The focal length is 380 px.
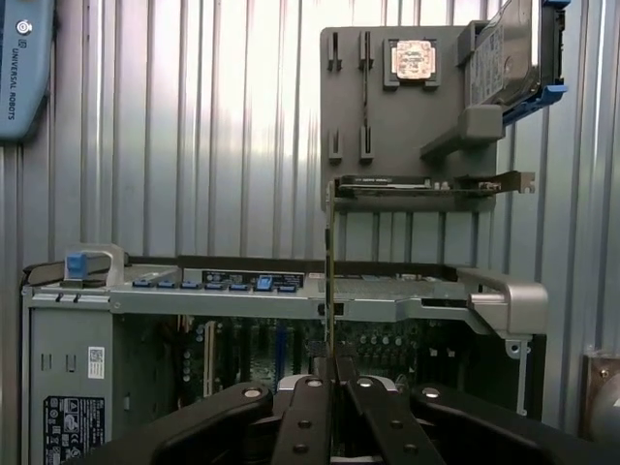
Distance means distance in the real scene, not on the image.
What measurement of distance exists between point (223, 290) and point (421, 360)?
0.260 meters

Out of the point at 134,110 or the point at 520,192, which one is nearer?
the point at 520,192

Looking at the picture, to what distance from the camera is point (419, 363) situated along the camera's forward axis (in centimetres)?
44.3

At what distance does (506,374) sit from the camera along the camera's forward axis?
1.047 ft

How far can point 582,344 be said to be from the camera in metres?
0.463

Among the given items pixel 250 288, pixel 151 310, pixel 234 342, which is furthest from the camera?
pixel 234 342

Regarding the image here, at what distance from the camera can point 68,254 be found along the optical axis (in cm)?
30.5

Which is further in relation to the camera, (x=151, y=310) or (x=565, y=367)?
(x=565, y=367)

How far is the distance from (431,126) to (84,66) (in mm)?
425

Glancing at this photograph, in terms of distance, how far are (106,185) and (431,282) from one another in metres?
0.398

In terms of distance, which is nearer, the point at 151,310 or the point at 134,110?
the point at 151,310

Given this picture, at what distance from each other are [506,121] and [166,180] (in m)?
0.380

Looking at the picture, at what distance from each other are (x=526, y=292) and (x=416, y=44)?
11.85 inches

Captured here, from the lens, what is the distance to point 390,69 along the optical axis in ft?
1.430

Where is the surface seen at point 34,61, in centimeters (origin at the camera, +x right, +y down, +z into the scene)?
(-31.0, -19.9, 42.6)

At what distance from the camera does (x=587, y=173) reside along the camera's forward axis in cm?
45.8

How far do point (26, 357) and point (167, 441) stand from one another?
30.1cm

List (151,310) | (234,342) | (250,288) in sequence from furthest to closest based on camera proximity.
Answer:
(234,342) > (250,288) > (151,310)

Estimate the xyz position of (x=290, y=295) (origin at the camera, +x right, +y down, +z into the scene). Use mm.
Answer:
(-15, 46, 299)

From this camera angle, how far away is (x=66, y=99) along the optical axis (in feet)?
1.513

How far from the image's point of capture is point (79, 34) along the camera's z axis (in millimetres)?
460

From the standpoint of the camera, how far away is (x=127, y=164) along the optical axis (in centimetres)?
46.3

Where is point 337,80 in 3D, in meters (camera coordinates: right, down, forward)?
(0.034, -0.184, 0.448)
